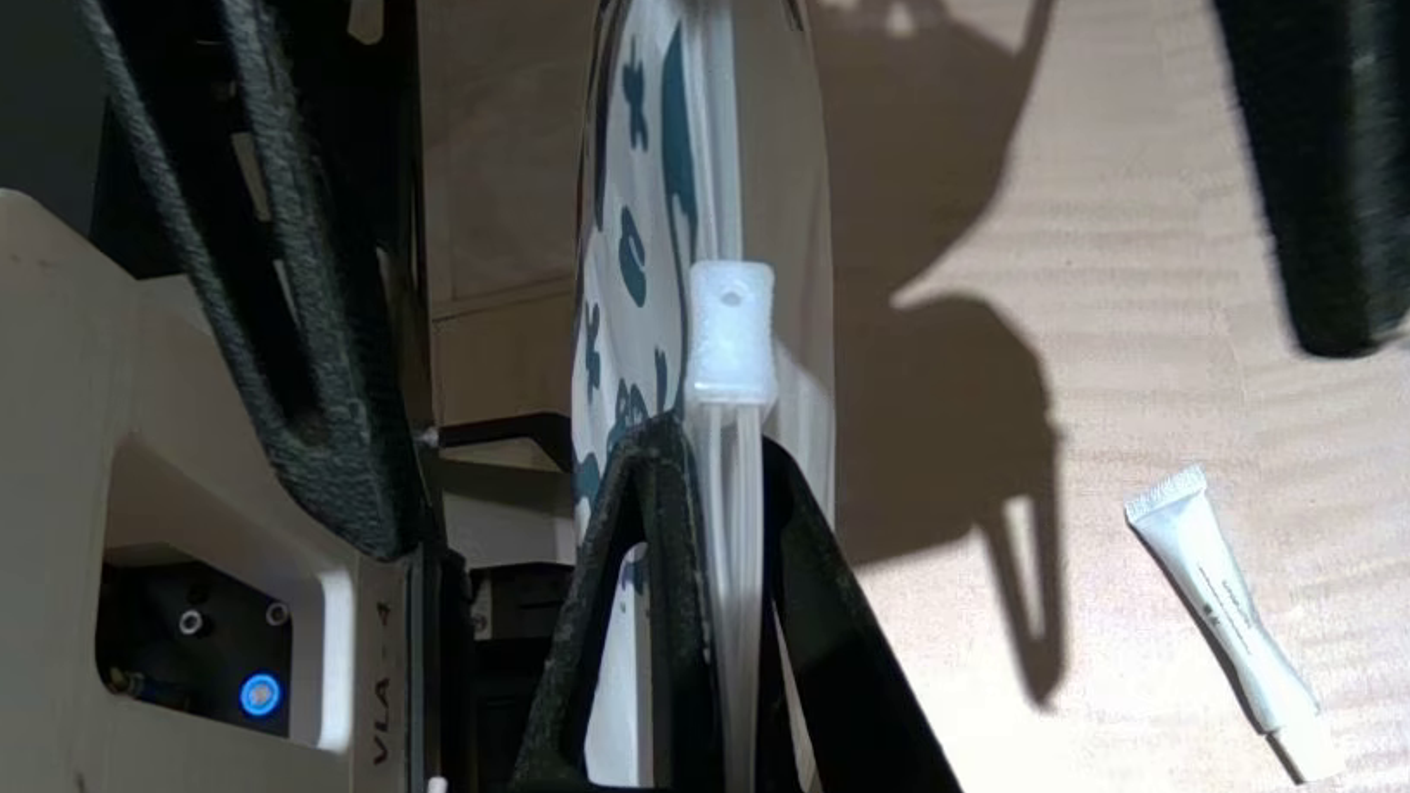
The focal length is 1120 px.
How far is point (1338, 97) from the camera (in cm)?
8.0
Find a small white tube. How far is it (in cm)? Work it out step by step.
Position in the image: (1170, 515)
Edge pixels: (1159, 484), (1307, 781)
Size in the image = sqrt((1307 - 1159)**2 + (781 - 484)**2) = 332 px
Physical size ~ 7.2 cm
Distance = focal length * physical size / size in the image = 1120 * 7.2 / 332 = 24.3 cm
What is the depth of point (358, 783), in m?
0.375
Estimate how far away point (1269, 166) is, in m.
0.089
